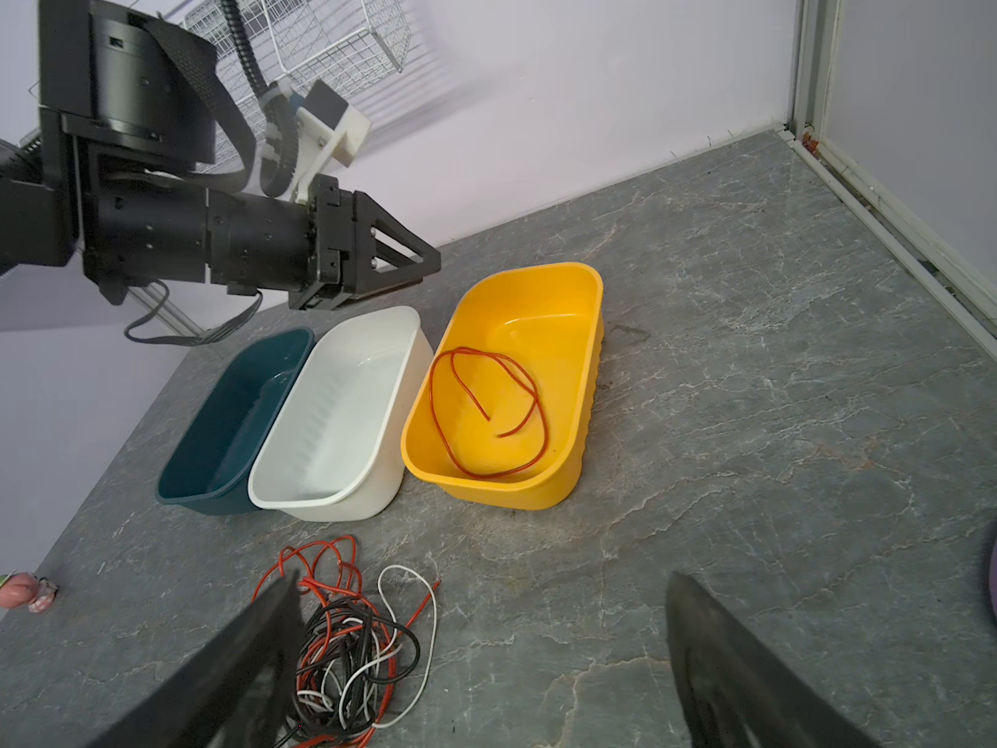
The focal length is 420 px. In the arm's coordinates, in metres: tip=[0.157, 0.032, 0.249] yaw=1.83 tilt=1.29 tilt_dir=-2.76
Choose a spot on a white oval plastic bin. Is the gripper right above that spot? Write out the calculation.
White oval plastic bin: at (328, 469)
Where the gripper would land: (644, 731)
Offset right in the picture: about -0.293 m
Offset up in the picture: about 0.237 m
Picture right, in the arm's axes = (cos(yaw), sin(yaw)) = (cos(1.83), sin(1.83)) = (-0.256, 0.967)
Picture up, in the arm's axes = (-sin(yaw), cos(yaw)) = (-0.967, -0.256)
Move = offset right * picture right + offset up * picture up = -0.293 * (-0.256, 0.967) + 0.237 * (-0.967, -0.256) = (-0.154, -0.344) m
Goal = tip + move = (0.157, 0.032) + (-0.154, -0.344) = (0.003, -0.312) m
Length of the move = sqrt((-0.154)^2 + (-0.344)^2) = 0.377 m
Lined up (within 0.02 m)? 0.377 >= 0.02, so no
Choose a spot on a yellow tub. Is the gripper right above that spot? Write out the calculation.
Yellow tub: at (528, 315)
Where the gripper would land: (644, 731)
Offset right in the picture: about -0.031 m
Offset up in the picture: about 0.358 m
Picture right, in the arm's axes = (cos(yaw), sin(yaw)) = (cos(1.83), sin(1.83)) = (-0.256, 0.967)
Picture up, in the arm's axes = (-sin(yaw), cos(yaw)) = (-0.967, -0.256)
Move = offset right * picture right + offset up * picture up = -0.031 * (-0.256, 0.967) + 0.358 * (-0.967, -0.256) = (-0.338, -0.122) m
Goal = tip + move = (0.157, 0.032) + (-0.338, -0.122) = (-0.181, -0.090) m
Length of the move = sqrt((-0.338)^2 + (-0.122)^2) = 0.359 m
Lined up (within 0.02 m)? 0.359 >= 0.02, so no
